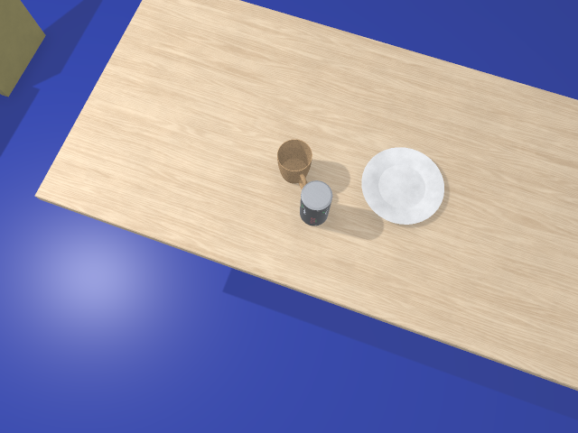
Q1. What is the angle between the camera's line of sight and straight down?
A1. 18 degrees

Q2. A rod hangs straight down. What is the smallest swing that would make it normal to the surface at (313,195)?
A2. 0 degrees

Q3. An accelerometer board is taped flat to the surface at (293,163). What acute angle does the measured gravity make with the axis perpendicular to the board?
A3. 1 degree

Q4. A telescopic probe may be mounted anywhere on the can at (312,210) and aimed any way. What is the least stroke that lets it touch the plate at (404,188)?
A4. 87 millimeters

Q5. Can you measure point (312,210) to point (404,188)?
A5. 263 millimeters

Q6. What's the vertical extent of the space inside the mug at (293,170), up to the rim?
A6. 84 millimeters

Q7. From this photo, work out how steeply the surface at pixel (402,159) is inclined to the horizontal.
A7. 17 degrees

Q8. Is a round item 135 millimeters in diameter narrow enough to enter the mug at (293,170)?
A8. no

